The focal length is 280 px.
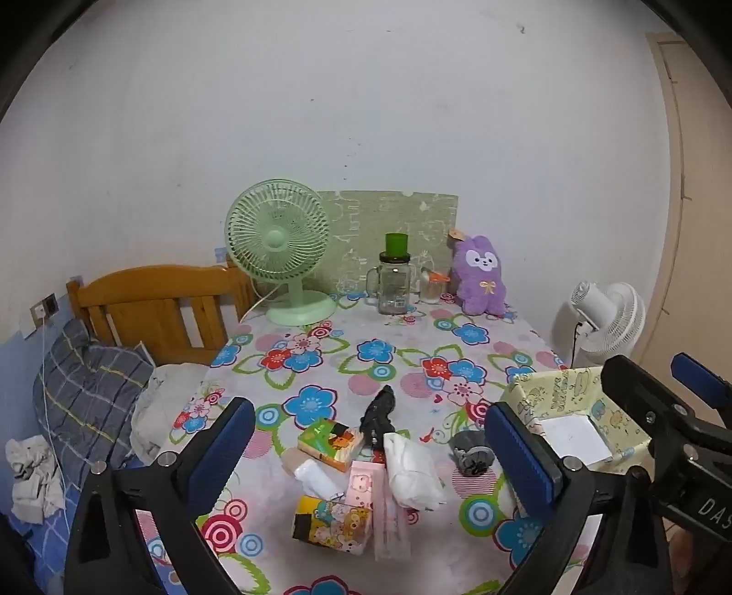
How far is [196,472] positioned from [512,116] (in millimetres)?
922

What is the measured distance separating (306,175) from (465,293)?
0.51 m

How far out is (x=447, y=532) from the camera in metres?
0.23

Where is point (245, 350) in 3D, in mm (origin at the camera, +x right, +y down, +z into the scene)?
(-253, 63, 538)

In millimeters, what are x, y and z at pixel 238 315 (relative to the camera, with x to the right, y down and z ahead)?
(-385, -13, 770)

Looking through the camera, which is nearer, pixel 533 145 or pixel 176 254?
pixel 533 145

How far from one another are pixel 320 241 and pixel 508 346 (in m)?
0.45

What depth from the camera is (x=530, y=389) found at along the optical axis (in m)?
0.32

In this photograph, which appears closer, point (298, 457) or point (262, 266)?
point (298, 457)

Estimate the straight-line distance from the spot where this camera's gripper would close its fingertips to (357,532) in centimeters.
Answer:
18.7

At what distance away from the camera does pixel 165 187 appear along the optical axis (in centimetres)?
61.1

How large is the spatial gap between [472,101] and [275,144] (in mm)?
542

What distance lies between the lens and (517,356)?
1.683 feet

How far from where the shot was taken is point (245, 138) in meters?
0.58

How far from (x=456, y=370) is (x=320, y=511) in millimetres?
343

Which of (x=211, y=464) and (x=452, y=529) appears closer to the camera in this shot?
(x=211, y=464)

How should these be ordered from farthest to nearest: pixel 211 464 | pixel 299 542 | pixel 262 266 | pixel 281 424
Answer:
pixel 262 266
pixel 281 424
pixel 299 542
pixel 211 464

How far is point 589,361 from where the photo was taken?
79.7 cm

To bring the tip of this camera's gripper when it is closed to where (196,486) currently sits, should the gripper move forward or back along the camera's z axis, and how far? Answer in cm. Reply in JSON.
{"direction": "back", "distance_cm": 7.2}

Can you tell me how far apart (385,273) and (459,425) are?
38.4 centimetres

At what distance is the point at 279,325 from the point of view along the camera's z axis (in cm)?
63.4

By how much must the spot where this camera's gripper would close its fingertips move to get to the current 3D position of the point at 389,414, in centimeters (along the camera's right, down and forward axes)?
(3.0, 10.4, 26.4)

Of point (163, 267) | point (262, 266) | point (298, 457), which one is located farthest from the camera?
point (163, 267)

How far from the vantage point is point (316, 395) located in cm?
43.0

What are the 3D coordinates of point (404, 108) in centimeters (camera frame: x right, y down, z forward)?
(9.0, -54.4, 57.1)

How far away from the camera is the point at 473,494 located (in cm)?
26.9

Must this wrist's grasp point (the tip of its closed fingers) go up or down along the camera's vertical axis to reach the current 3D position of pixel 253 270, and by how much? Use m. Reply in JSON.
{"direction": "up", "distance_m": 0.136}
